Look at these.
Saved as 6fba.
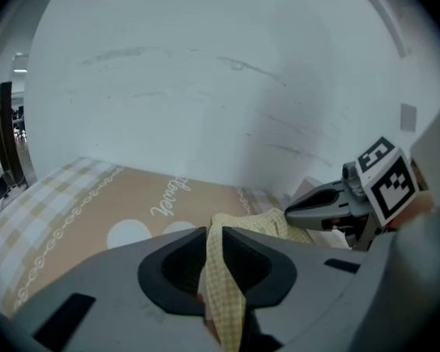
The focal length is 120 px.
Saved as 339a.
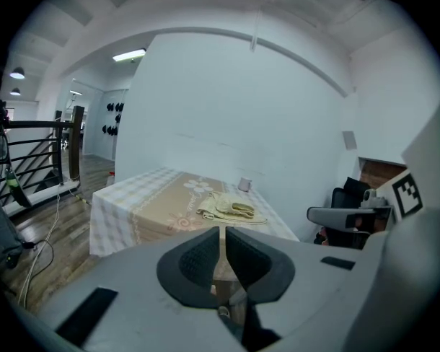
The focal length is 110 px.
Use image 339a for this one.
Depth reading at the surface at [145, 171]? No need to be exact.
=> Approximately 84 centimeters.
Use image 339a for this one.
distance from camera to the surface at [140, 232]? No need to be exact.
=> Approximately 28 centimeters.
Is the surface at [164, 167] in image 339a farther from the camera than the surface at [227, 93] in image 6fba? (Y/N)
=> Y.
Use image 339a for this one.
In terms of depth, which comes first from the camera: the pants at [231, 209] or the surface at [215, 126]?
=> The pants at [231, 209].
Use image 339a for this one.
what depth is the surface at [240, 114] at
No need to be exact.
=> Approximately 76 centimeters.
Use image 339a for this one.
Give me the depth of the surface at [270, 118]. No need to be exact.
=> Approximately 77 centimeters.
